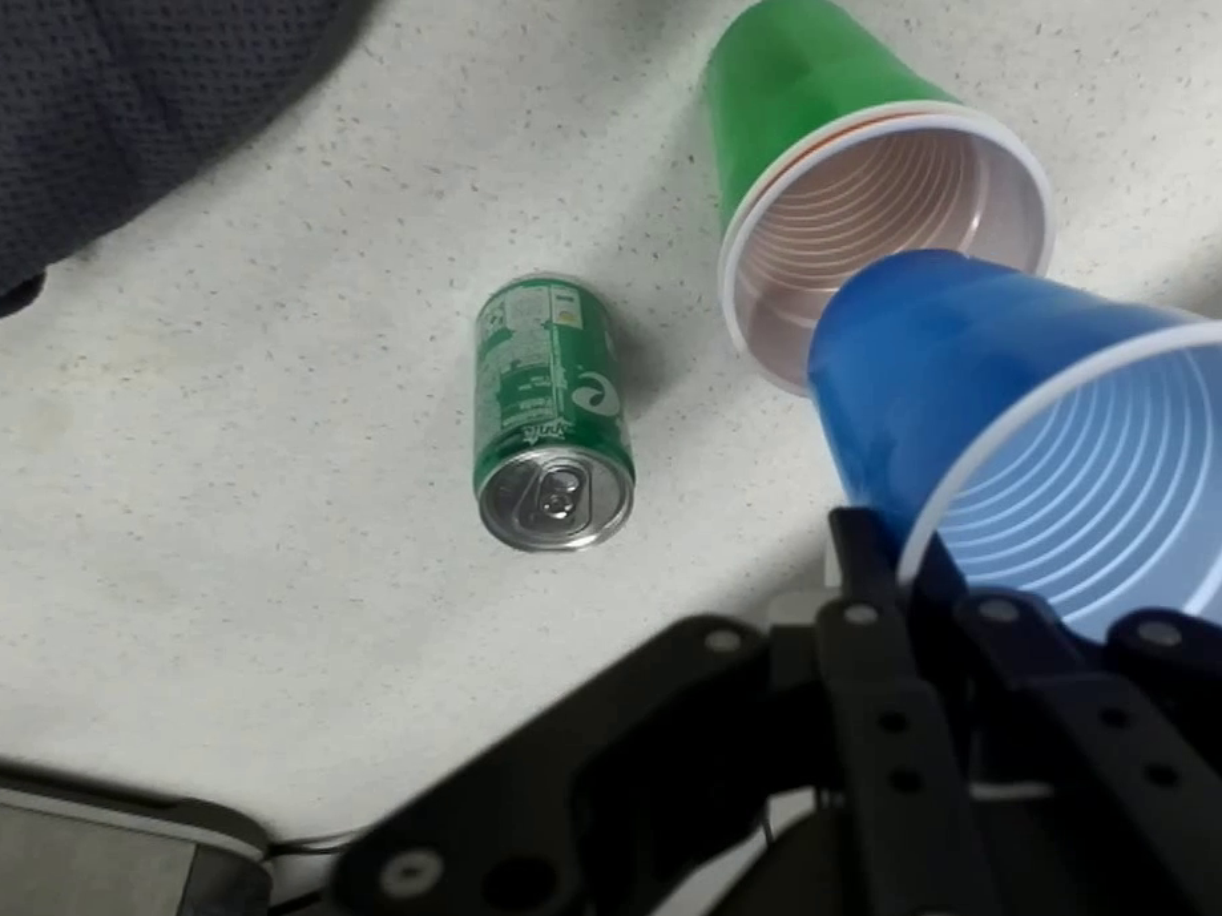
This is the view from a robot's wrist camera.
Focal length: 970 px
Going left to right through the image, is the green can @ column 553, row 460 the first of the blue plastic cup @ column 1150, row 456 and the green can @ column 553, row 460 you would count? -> yes
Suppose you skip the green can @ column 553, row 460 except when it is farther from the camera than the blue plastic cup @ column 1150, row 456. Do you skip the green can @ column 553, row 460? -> no
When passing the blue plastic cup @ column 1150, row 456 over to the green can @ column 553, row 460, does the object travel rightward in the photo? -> no
